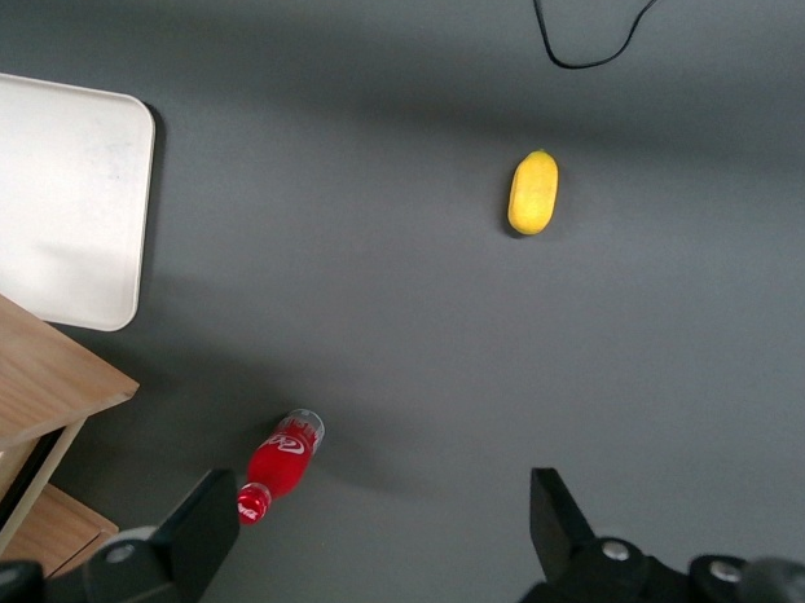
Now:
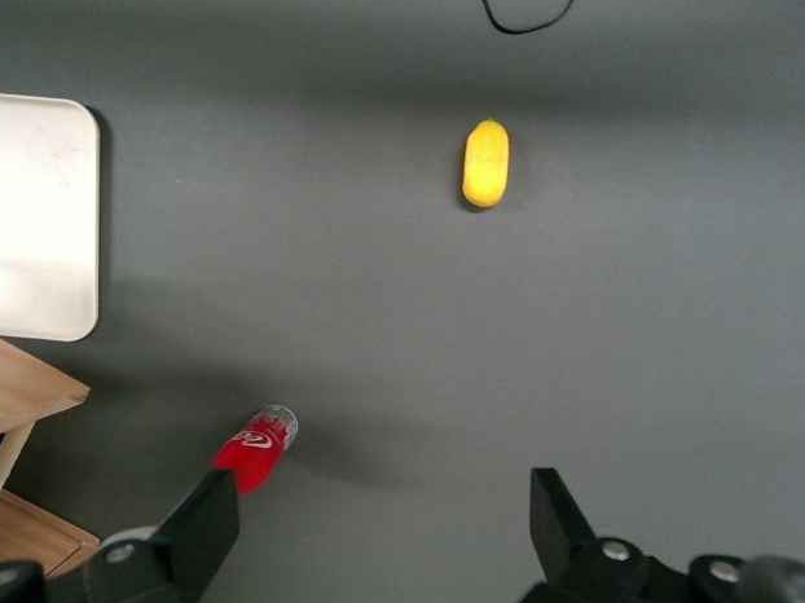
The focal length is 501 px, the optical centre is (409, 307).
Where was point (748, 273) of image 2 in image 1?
[775, 318]
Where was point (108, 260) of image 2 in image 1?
[151, 255]
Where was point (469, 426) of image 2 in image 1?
[491, 444]
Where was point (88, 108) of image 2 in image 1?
[147, 104]
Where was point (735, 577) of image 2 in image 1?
on the gripper
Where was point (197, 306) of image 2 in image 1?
[236, 306]
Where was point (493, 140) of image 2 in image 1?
[543, 171]
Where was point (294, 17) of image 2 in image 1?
[357, 33]
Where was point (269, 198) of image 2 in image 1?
[317, 207]
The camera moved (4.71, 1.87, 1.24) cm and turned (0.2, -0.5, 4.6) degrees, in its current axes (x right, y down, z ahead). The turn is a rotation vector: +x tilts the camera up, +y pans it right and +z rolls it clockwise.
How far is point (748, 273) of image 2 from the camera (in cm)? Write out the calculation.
Match in image 1: (775, 318)
Lens distortion: small
Without the rotation = (775, 318) rotated by (-0.2, 0.5, -4.6) degrees = (782, 290)
Disparity in x = 782 - 748 = 34 px
Pixels from centre = 782 - 409 = 373 px
Depth = (focal length · move right - pixels from centre · move ahead) / disparity = (501 · 4.71 - 373 · 1.24) / 34 = (2359.71 - 462.52) / 34 = 1897.19 / 34 = 55.8 cm
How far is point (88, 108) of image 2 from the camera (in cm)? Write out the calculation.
Match in image 1: (147, 104)
Lens distortion: small
Without the rotation = (147, 104) rotated by (-0.2, 0.5, -4.6) degrees = (138, 128)
Disparity in x = 138 - 88 = 50 px
Pixels from centre = 138 - 409 = -271 px
Depth = (focal length · move right - pixels from centre · move ahead) / disparity = (501 · 4.71 - (-271) · 1.24) / 50 = (2359.71 - (-336.04)) / 50 = 2695.75 / 50 = 53.9 cm
